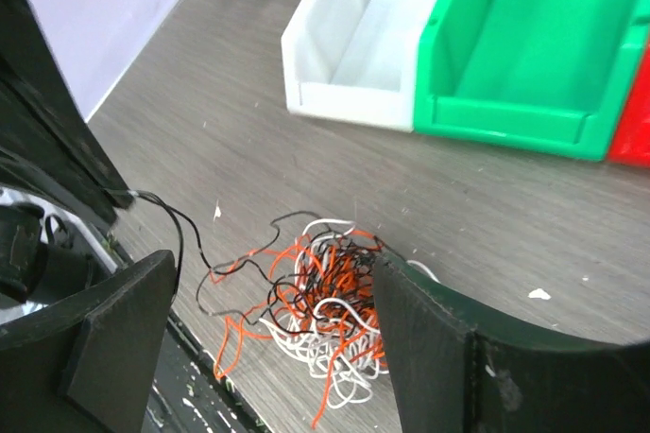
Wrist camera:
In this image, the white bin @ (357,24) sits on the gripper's right.
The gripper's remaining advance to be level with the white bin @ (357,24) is 13 in.
